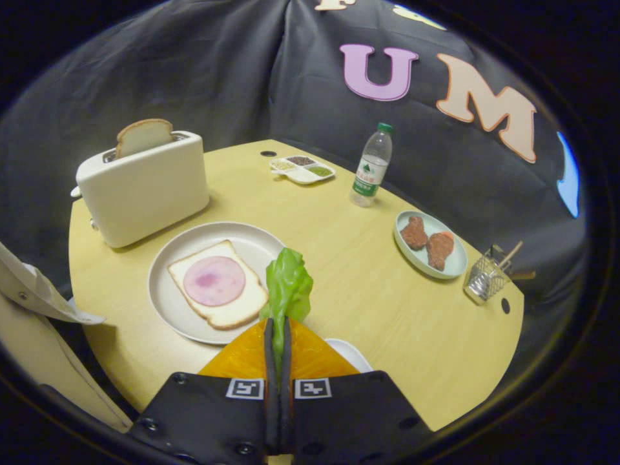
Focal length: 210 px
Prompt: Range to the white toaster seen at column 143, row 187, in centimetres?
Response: ~23.3 centimetres.

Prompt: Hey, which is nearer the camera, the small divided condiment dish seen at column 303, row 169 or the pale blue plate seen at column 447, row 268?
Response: The pale blue plate.

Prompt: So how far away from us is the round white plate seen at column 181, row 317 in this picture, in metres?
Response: ~0.205 metres.

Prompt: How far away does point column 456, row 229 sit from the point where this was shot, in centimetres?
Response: ~58.6 centimetres.

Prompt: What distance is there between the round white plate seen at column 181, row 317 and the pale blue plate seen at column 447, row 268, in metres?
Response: ~0.486 metres.

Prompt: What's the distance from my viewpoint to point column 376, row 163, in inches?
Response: ~16.3 inches.

